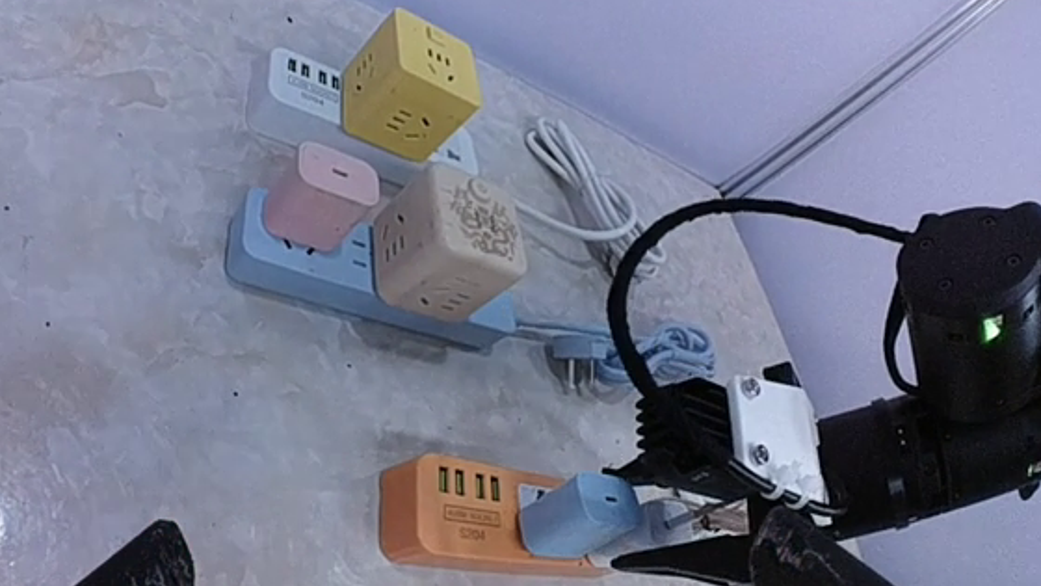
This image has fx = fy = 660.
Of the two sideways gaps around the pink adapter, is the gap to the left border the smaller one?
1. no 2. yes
2
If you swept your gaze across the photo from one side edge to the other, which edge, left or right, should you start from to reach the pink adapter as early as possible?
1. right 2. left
2
